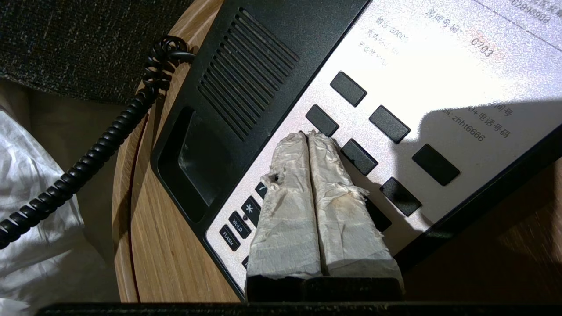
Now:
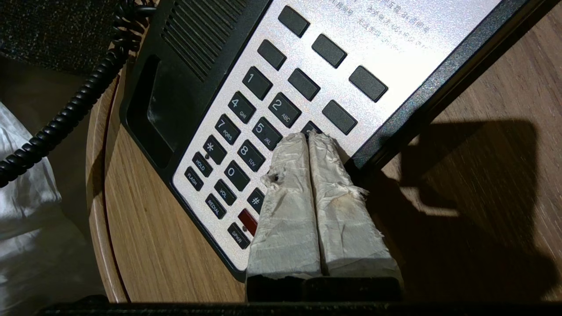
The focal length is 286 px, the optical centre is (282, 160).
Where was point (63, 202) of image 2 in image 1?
[86, 229]
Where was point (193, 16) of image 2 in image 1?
[233, 72]
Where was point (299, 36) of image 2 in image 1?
[354, 105]
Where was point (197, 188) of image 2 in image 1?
[233, 249]
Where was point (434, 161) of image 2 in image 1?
[499, 234]
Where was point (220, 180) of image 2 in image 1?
hidden
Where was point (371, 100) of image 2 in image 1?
[441, 184]
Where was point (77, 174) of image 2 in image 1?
[99, 200]
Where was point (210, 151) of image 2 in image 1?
[250, 213]
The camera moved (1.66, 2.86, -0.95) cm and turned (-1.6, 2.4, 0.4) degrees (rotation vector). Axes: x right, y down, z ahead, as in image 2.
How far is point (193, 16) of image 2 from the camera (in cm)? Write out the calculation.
Match in image 1: (233, 72)
Lens distortion: small
Without the rotation = (233, 72) rotated by (1.6, -2.4, -0.4) degrees = (219, 63)
Disparity in y = 63 - 16 = 47 px
Pixels from centre = 63 - 160 = -97 px
Depth = (focal length * move down - pixels from centre * move ahead) / disparity = (286 * 2.86 - (-97) * (-0.95)) / 47 = (817.96 - 92.15) / 47 = 725.81 / 47 = 15.4 cm
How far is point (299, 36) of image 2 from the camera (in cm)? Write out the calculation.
Match in image 1: (354, 105)
Lens distortion: small
Without the rotation = (354, 105) rotated by (1.6, -2.4, -0.4) degrees = (341, 97)
Disparity in y = 97 - 36 = 61 px
Pixels from centre = 97 - 160 = -63 px
Depth = (focal length * move down - pixels from centre * move ahead) / disparity = (286 * 2.86 - (-63) * (-0.95)) / 61 = (817.96 - 59.85) / 61 = 758.11 / 61 = 12.4 cm
